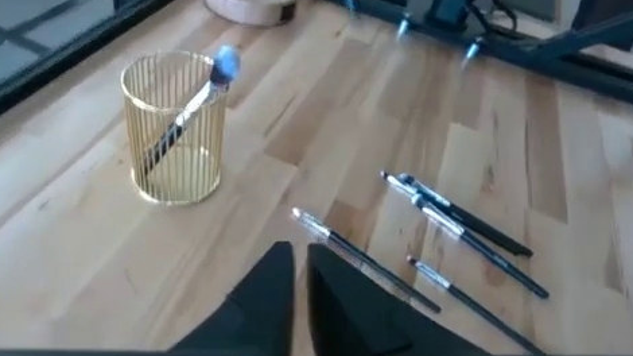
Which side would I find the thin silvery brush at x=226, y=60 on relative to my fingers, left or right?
Left.
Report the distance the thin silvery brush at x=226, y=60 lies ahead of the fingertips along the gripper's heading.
0.235 meters.
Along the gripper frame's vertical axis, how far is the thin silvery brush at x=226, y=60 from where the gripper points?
Up 0.036 meters.
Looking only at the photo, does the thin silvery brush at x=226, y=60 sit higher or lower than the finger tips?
Higher.
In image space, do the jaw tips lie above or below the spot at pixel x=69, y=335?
Above.
